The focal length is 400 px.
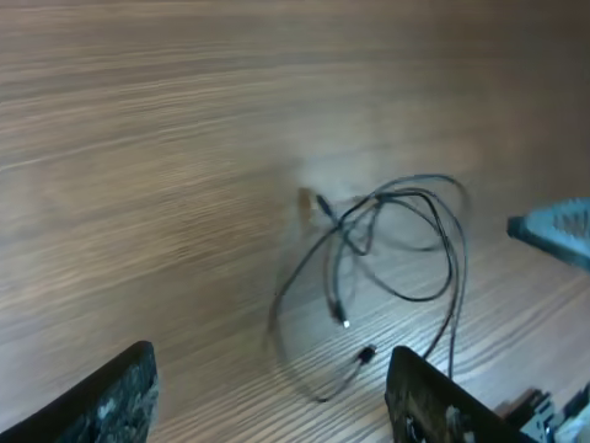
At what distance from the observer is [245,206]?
36.7 centimetres

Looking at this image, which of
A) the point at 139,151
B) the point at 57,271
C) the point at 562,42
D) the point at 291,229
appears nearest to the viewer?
the point at 57,271

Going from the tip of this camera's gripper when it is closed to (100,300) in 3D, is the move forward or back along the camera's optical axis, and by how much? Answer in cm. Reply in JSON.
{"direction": "forward", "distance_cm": 20.7}

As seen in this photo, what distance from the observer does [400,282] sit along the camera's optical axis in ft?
1.511

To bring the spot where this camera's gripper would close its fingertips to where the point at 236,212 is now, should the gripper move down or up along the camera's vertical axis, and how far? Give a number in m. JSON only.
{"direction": "up", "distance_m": 0.042}

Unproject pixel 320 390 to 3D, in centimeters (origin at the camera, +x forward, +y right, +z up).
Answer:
(40.1, 2.5, -17.0)

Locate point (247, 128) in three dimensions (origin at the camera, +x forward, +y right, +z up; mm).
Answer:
(371, -44, 87)

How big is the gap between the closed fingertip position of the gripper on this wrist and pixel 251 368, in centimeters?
29.0

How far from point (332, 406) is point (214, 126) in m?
0.301

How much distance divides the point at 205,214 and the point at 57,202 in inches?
4.56

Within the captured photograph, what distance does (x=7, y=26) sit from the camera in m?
0.278

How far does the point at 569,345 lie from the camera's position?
2.102ft

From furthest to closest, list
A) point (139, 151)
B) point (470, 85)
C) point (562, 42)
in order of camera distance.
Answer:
point (562, 42) > point (470, 85) > point (139, 151)

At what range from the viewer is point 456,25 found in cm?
52.9

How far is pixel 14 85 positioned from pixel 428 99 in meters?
0.431

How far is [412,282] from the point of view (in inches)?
18.53

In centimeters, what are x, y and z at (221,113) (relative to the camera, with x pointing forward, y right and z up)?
(35.9, -6.7, 9.7)

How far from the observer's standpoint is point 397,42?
1.555ft

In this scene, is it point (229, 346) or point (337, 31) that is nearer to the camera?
point (229, 346)

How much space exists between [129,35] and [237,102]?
0.343 ft

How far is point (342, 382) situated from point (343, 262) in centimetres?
12.4

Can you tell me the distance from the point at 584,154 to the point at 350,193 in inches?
19.86

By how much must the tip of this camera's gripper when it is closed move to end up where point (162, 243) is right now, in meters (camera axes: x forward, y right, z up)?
(0.233, -0.105, 0.016)

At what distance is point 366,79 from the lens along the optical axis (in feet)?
1.468

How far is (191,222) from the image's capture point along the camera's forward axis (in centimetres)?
34.1

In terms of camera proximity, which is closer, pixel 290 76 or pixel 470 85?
pixel 290 76

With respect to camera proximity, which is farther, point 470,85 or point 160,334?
point 470,85
